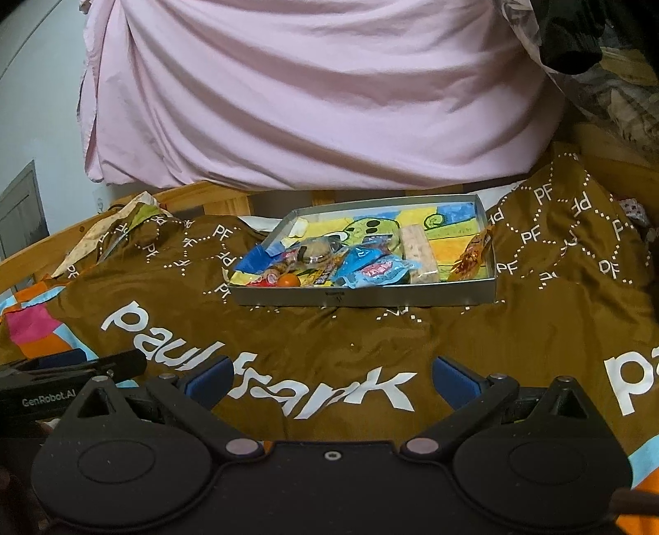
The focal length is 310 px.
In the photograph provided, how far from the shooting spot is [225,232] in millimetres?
548

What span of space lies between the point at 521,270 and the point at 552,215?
108mm

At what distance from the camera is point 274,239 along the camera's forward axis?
0.53 metres

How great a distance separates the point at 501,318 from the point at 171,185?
76.0 centimetres

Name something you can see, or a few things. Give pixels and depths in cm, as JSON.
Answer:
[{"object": "pale bar", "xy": [418, 251], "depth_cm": 37.1}, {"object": "brown-orange wrapper", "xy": [473, 255], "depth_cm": 32.2}, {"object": "shallow grey metal tray", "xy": [363, 296], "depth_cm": 34.9}, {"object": "blue packet", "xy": [370, 270], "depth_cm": 34.8}, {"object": "small orange ball", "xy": [288, 281], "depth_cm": 39.5}]

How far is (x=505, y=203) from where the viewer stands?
0.41 m

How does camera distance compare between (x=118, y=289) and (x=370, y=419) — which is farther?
(x=118, y=289)

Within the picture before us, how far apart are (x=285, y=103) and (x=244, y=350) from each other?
475 millimetres

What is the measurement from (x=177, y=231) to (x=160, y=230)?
0.124 feet

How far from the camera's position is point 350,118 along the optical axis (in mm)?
531

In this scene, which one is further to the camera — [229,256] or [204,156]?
[204,156]

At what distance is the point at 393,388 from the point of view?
0.22 metres

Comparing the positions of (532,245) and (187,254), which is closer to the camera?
(532,245)

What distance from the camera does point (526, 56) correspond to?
402 millimetres

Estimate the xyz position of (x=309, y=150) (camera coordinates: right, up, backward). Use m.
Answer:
(-0.044, 0.249, -0.534)

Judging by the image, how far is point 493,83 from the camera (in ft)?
1.49

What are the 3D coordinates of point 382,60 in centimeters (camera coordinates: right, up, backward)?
(9.4, 42.9, -47.0)

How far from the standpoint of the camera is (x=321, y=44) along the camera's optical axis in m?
0.48
